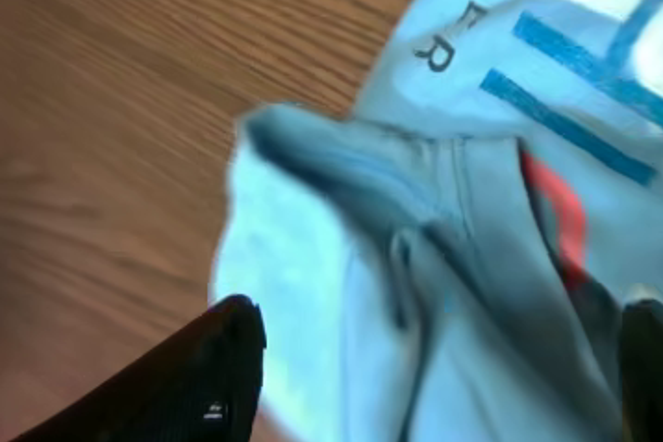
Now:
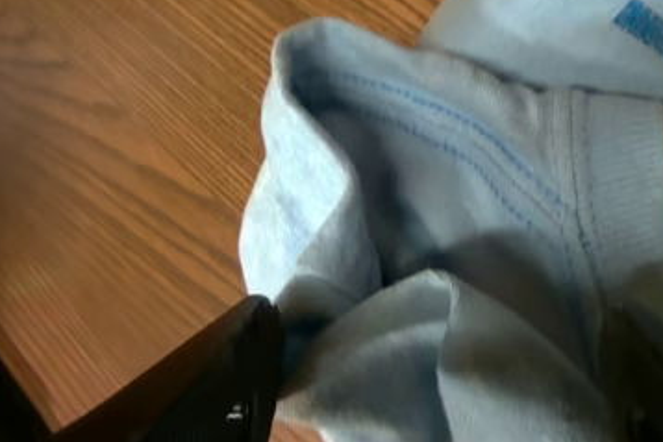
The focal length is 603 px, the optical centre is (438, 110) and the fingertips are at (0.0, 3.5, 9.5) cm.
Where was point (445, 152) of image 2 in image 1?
[369, 192]
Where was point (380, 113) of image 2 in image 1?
[320, 171]
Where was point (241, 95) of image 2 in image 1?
[207, 182]
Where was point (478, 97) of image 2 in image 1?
[389, 150]
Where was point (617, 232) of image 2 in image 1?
[493, 230]
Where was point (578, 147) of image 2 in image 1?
[460, 175]
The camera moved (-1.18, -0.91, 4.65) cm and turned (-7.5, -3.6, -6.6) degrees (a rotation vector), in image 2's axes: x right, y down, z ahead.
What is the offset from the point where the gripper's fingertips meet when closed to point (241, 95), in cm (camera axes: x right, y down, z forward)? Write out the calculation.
Match in image 1: (207, 182)
Lens distortion: small
Corrected for the turn = (207, 182) rotated by (7.5, 3.6, 6.6) degrees = (248, 78)
Disparity in y = 78 - 95 = -17 px
Pixels from centre = 78 - 110 = -32 px
Depth = (focal length × move down - pixels from centre × move ahead) / disparity = (603 × (-0.91) - (-32) × 4.65) / (-17) = (-548.73 - (-148.8)) / (-17) = -399.93 / (-17) = 23.5 cm
Right of the camera = (x - centre x) × depth / focal length = (241 - 438) × 23.5 / 603 = -7.7 cm
Down from the camera = (y - centre y) × depth / focal length = (95 - 110) × 23.5 / 603 = -0.6 cm
Offset = (right, down, depth) - fingertips = (-7.7, -0.6, 23.5) - (0.0, 3.5, 9.5) = (-7.7, -4.1, 14.0) cm
Between the fingers? no
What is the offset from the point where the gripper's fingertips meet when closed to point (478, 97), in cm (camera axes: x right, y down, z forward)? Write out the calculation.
Match in image 1: (389, 150)
Lens distortion: small
Corrected for the turn = (389, 150) rotated by (7.5, 3.6, 6.6) degrees = (427, 67)
Disparity in x = 427 - 478 = -51 px
Pixels from centre = 427 - 438 = -11 px
Depth = (focal length × move right - pixels from centre × move ahead) / disparity = (603 × (-1.18) - (-11) × 4.65) / (-51) = (-711.54 - (-51.15)) / (-51) = -660.39 / (-51) = 12.9 cm
Right of the camera = (x - centre x) × depth / focal length = (478 - 438) × 12.9 / 603 = 0.9 cm
Down from the camera = (y - centre y) × depth / focal length = (97 - 110) × 12.9 / 603 = -0.3 cm
Offset = (right, down, depth) - fingertips = (0.9, -0.3, 12.9) - (0.0, 3.5, 9.5) = (0.9, -3.8, 3.4) cm
Between the fingers? no
